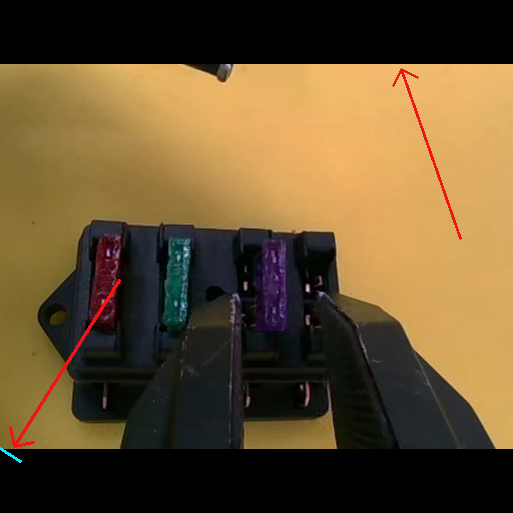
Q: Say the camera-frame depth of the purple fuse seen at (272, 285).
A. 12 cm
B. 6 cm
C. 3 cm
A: A
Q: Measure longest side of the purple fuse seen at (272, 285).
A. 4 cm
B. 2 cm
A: B
